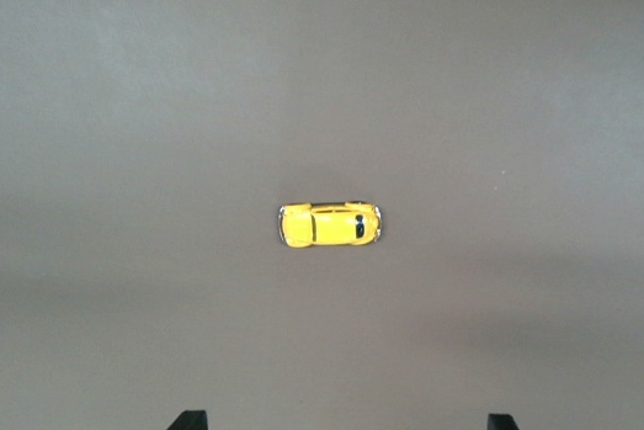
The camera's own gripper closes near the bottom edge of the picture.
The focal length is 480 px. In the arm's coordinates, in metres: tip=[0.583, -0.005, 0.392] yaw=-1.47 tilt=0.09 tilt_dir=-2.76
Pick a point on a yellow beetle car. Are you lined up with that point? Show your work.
Yellow beetle car: pixel (351, 223)
Going straight down, the gripper lands at: (361, 239)
Gap right in the picture: about -0.011 m
Gap up in the picture: about 0.018 m
Picture right, in the arm's axes = (cos(yaw), sin(yaw)) = (cos(-1.47), sin(-1.47)) = (0.101, -0.995)
Picture up, in the arm's axes = (-sin(yaw), cos(yaw)) = (0.995, 0.101)
Move = gap right * picture right + gap up * picture up = -0.011 * (0.101, -0.995) + 0.018 * (0.995, 0.101) = (0.017, 0.013) m
Target = tip + move = (0.583, -0.005) + (0.017, 0.013) = (0.600, 0.008) m
Length of the move = sqrt(0.017^2 + 0.013^2) = 0.021 m
Lined up (within 0.02 m)? 0.021 >= 0.02, so no
